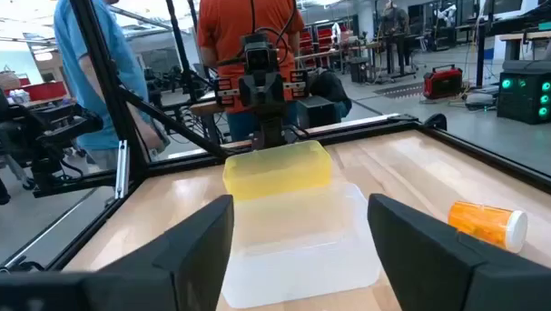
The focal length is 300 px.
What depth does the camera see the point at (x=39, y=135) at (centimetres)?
Its depth is about 73.8 cm.
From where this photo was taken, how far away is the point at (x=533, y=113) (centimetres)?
That's 267.6 cm.
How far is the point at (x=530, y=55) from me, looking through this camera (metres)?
2.989 m.
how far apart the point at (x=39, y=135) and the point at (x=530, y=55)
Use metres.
Close to 4.046 m.
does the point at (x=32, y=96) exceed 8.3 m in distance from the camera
nope
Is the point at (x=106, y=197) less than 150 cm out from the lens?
yep
